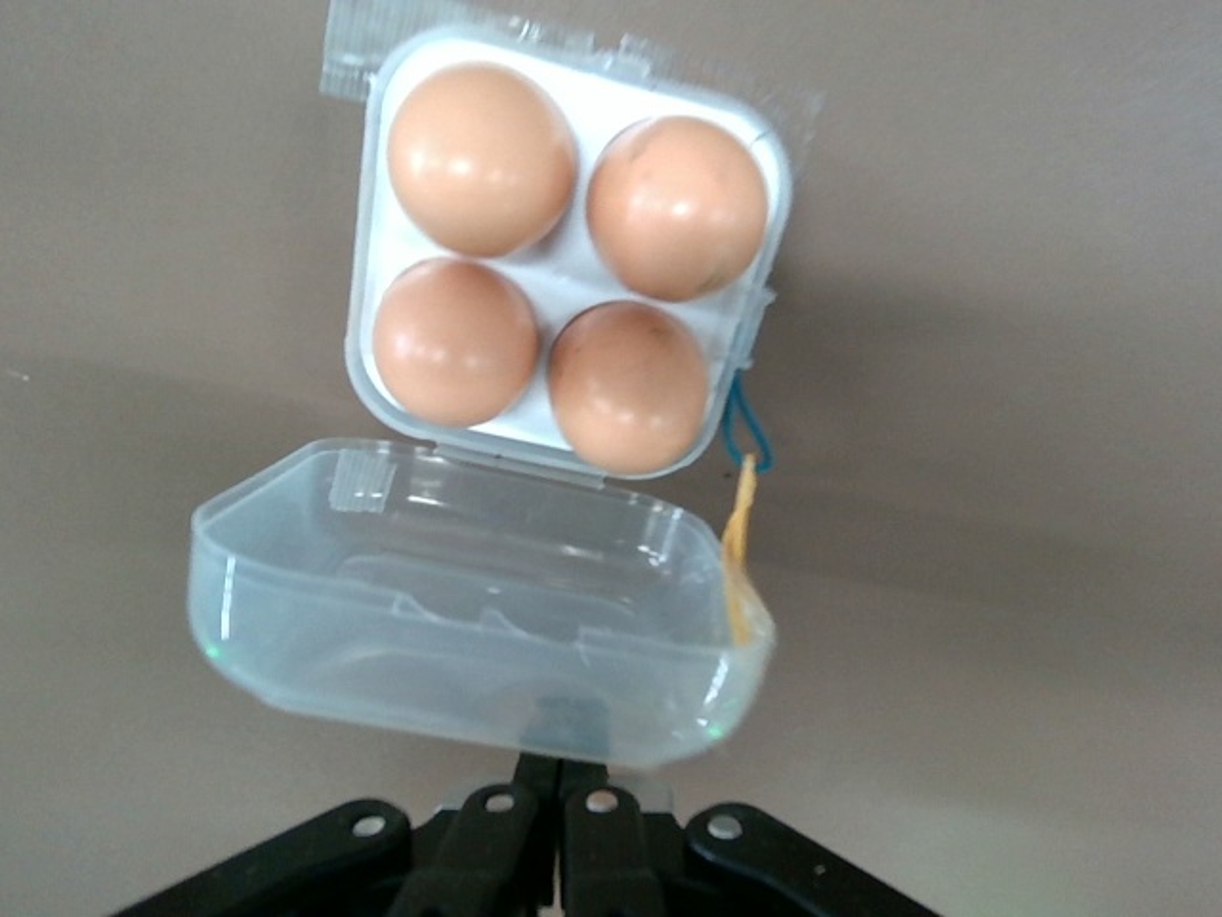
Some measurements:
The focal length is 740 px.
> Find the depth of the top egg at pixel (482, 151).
16.2 centimeters.
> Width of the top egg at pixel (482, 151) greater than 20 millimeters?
Yes.
